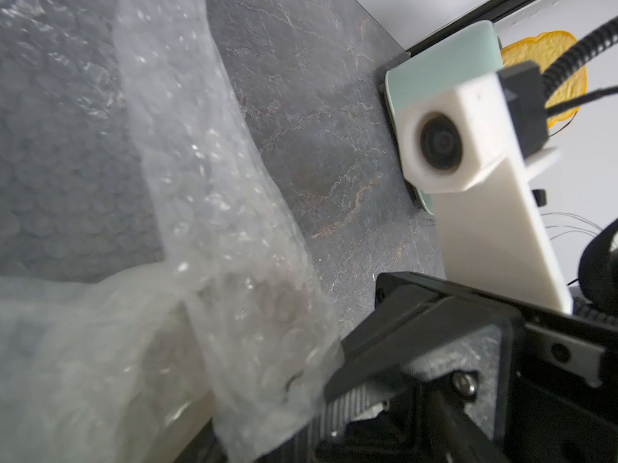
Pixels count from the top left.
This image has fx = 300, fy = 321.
Camera distance of the point at (295, 87)?
~0.290 m.
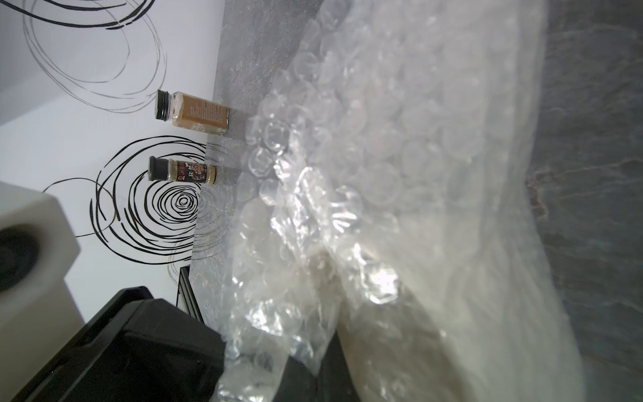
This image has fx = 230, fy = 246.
Camera distance of the point at (222, 97)?
~0.433 m.
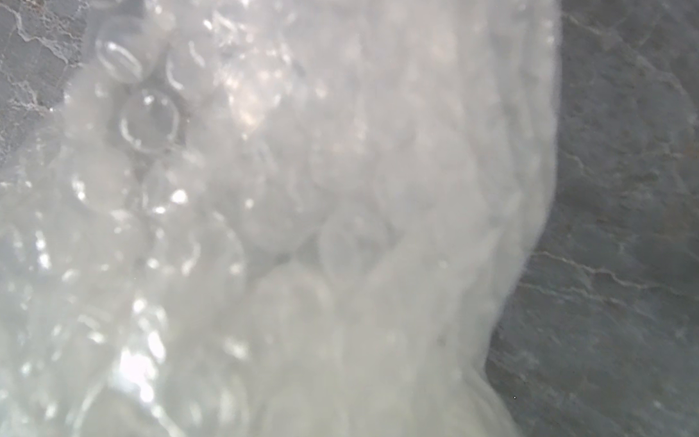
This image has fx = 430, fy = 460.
Camera distance of the point at (676, 112)?
~0.140 m.
